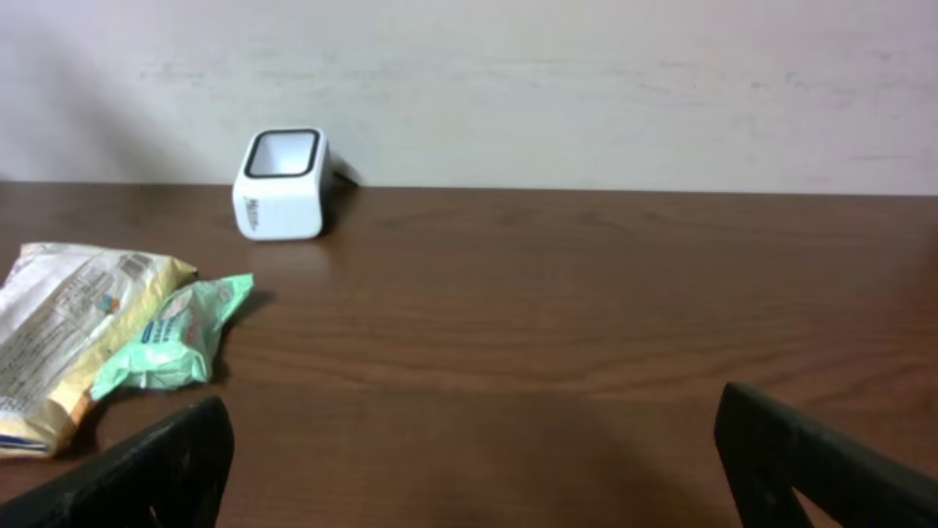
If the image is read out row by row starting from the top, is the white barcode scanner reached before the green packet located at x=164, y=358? Yes.
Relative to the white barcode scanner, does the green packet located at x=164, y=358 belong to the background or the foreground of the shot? The foreground.
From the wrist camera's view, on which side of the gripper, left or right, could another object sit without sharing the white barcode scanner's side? Right.
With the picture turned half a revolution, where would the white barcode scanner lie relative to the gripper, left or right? Right.
